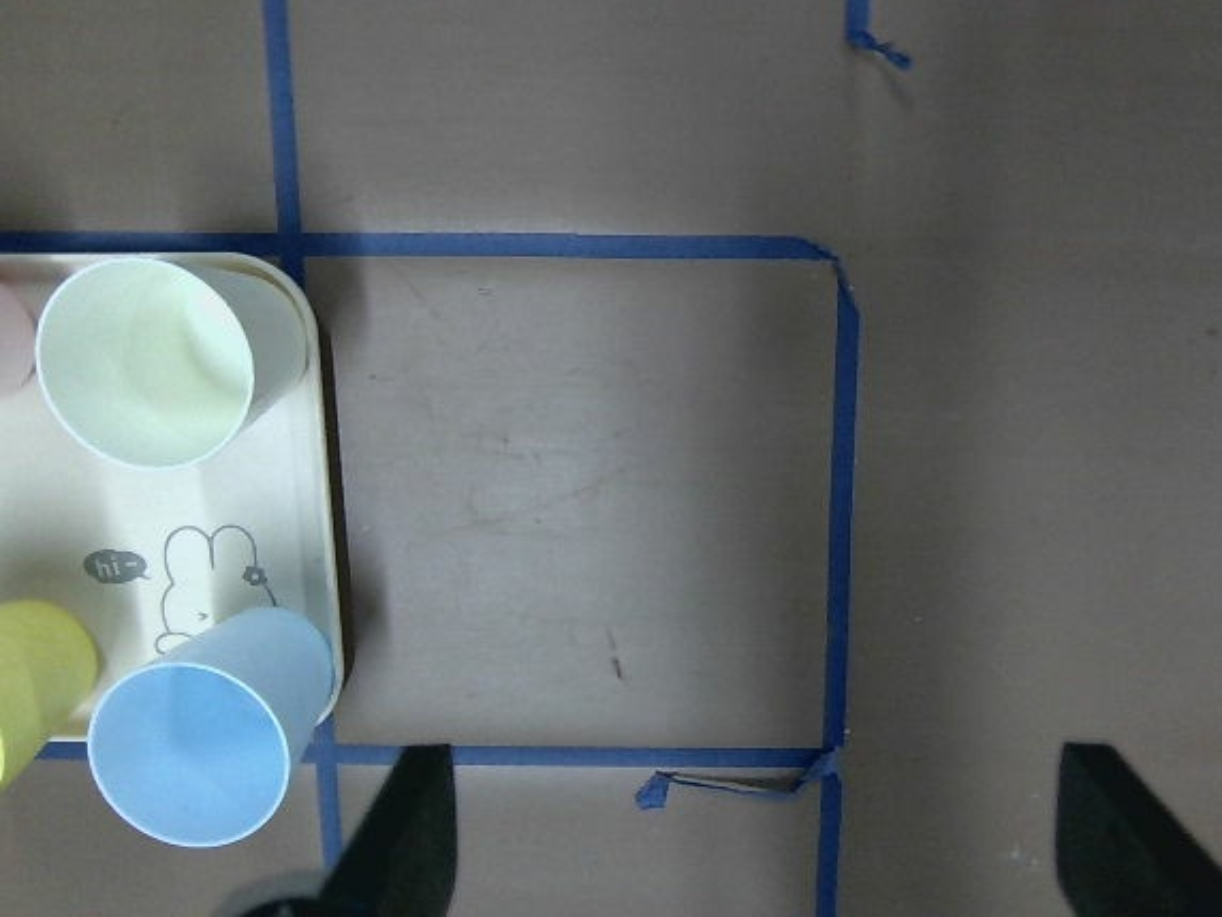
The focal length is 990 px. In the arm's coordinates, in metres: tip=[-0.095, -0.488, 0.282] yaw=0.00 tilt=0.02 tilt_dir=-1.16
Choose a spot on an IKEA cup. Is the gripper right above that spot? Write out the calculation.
IKEA cup: at (50, 665)
Going straight down, the gripper lands at: (716, 453)
Gap right in the image ≈ -0.287 m
Gap up in the image ≈ -0.078 m
Image right, in the arm's axes = (cos(yaw), sin(yaw)) = (cos(0.00), sin(0.00)) = (1.000, 0.000)
Image up, in the arm's axes = (-sin(yaw), cos(yaw)) = (0.000, 1.000)
Move = gap right × image right + gap up × image up = -0.287 × (1.000, 0.000) + (-0.078) × (0.000, 1.000) = (-0.287, -0.078) m
Goal = tip + move = (-0.095, -0.488) + (-0.287, -0.078) = (-0.382, -0.566) m
Length of the move = √((-0.287)² + (-0.078)²) = 0.297 m
Lined up (within 0.02 m)? 0.297 ≥ 0.02, so no
